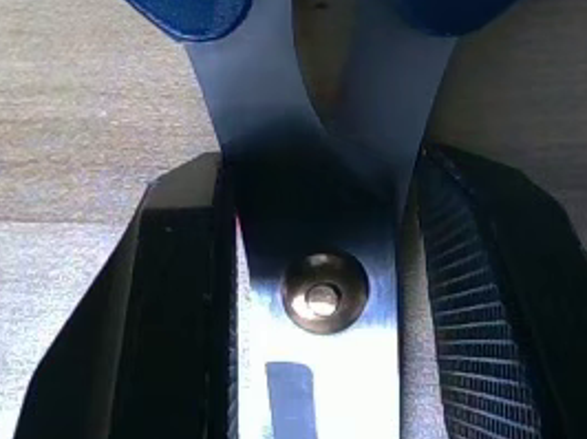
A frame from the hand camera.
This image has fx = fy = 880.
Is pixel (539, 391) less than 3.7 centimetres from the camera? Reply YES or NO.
NO
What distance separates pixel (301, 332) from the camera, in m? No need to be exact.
0.11 metres
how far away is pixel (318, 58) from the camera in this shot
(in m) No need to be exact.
0.10 metres
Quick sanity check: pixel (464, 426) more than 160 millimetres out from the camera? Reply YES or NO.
NO
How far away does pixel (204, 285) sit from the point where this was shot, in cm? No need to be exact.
7 centimetres
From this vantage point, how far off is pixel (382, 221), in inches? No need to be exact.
4 inches
